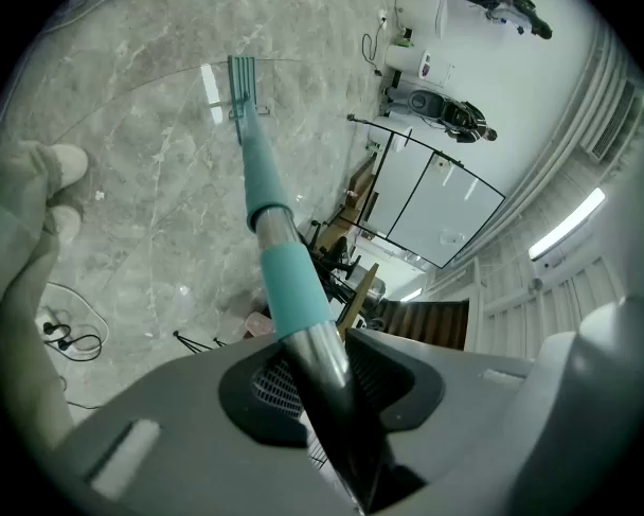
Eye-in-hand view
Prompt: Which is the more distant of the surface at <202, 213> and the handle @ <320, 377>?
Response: The surface at <202, 213>.

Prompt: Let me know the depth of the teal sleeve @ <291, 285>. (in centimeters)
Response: Approx. 8.6 centimeters.

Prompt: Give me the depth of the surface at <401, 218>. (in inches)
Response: Approx. 70.1 inches.

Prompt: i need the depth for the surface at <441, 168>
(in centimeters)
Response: Approx. 121.8 centimeters.

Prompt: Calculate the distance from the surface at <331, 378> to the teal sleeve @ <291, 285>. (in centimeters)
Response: Approx. 5.2 centimeters.

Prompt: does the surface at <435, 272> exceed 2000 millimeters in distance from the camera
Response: Yes.

